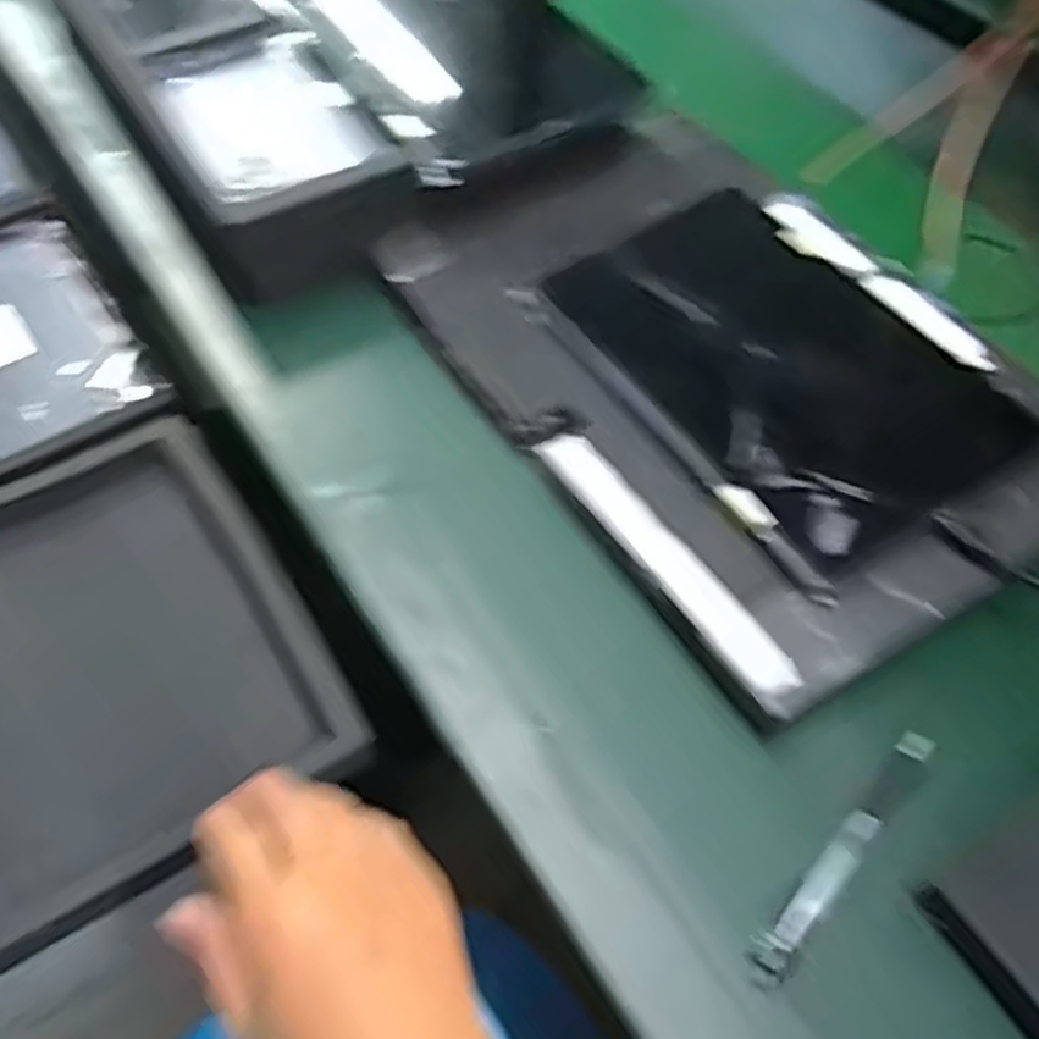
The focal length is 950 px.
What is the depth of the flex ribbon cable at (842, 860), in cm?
41.6
